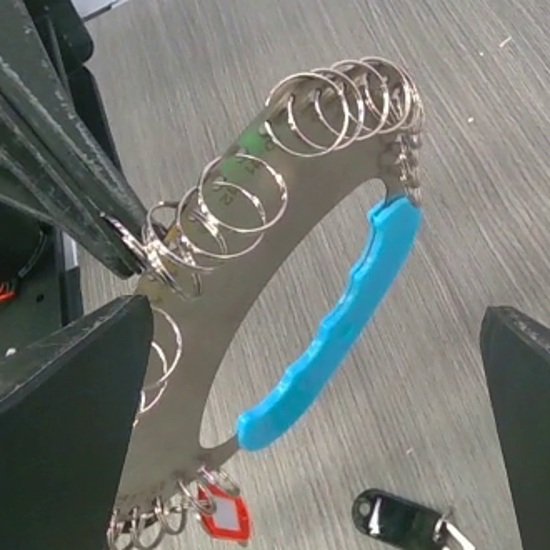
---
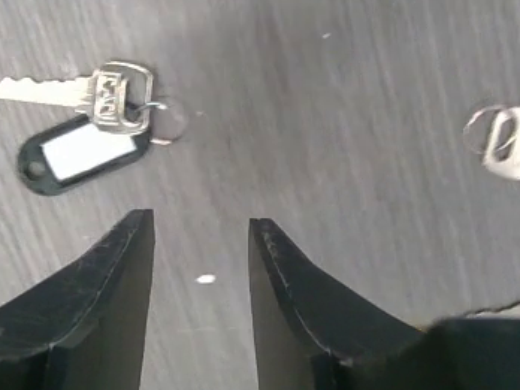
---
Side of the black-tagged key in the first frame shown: right.
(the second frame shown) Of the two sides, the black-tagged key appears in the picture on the left.
